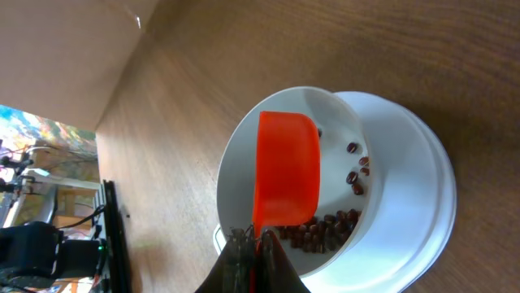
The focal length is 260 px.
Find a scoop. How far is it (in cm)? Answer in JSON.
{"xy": [288, 142], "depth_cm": 9.8}
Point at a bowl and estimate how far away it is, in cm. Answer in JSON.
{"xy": [309, 101], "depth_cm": 17.7}
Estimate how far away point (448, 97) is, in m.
0.189
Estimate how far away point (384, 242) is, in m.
0.157
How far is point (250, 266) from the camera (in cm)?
7.4
